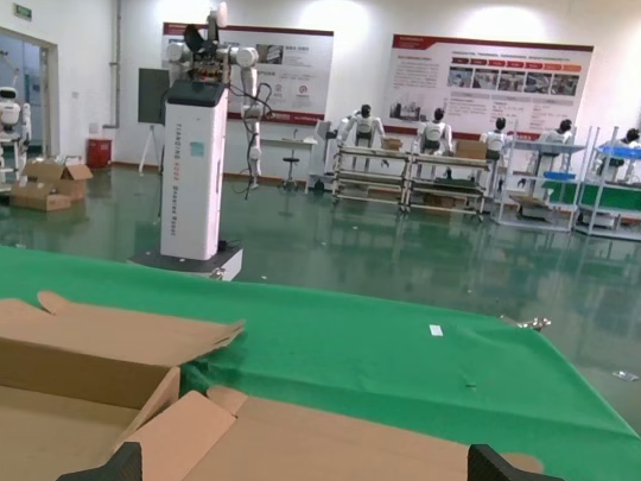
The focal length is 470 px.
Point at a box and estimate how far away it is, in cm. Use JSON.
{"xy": [469, 149], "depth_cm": 561.8}
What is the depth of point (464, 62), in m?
5.821
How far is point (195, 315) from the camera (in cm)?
69.6
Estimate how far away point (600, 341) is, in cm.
263.0
